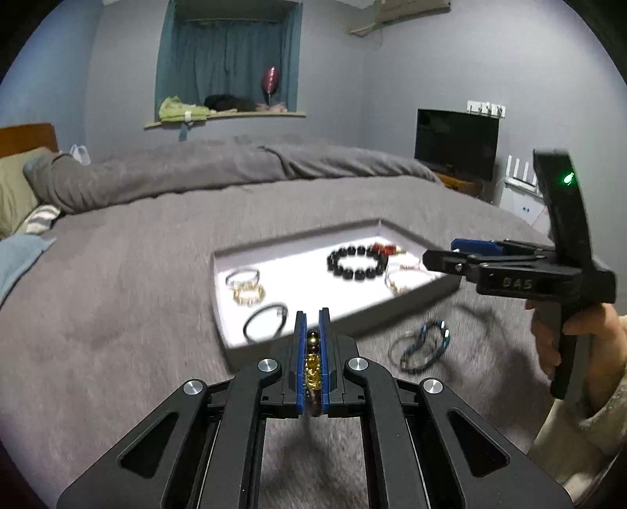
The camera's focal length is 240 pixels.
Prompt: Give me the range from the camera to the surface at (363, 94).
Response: about 227.6cm

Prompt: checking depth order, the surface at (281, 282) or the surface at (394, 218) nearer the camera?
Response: the surface at (281, 282)

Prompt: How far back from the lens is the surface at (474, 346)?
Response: about 19.9cm

